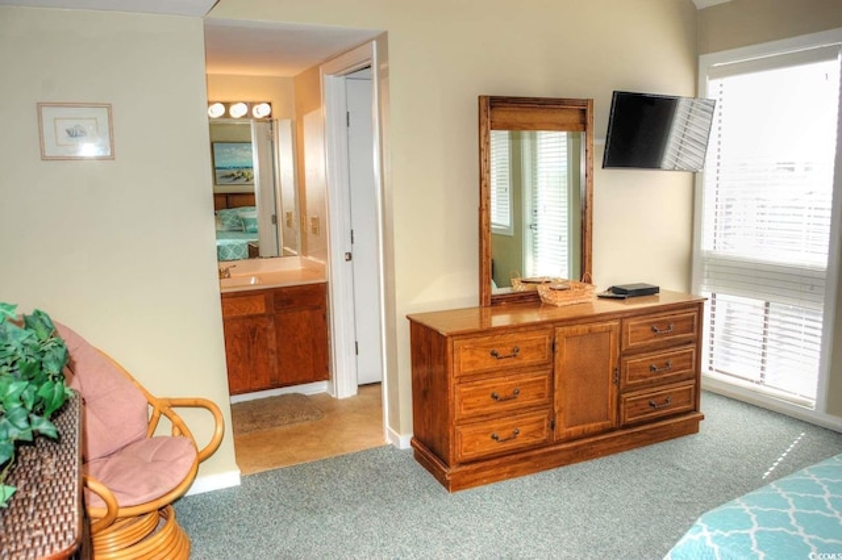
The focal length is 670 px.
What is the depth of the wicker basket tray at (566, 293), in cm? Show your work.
Edges: (538, 295), (595, 291)
Physical size ≈ 31.6 cm
Size in pixels = √((595 - 538)² + (295 - 291)²) = 57 px
Distance from the camera = focal length · physical size / size in pixels = 670 · 31.6 / 57 = 371.4 cm
